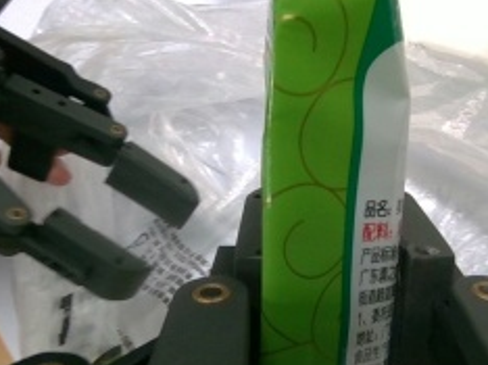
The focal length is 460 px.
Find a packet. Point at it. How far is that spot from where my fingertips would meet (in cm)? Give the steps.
Where the fingertips would meet: at (335, 234), depth ≈ 11.2 cm
Packet: at (328, 167), depth ≈ 6.9 cm
Forward = object depth − fingertip depth = 6.9 − 11.2 = -4.3 cm
Right of the fingertips ≈ -0.4 cm
Down from the fingertips ≈ -1.3 cm
Distance = √(forward² + right² + down²) = √((-4.3)² + (-0.4)² + (-1.3)²) = 4.5 cm
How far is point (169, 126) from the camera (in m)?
0.26
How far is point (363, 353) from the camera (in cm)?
7.9
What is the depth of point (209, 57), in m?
0.23
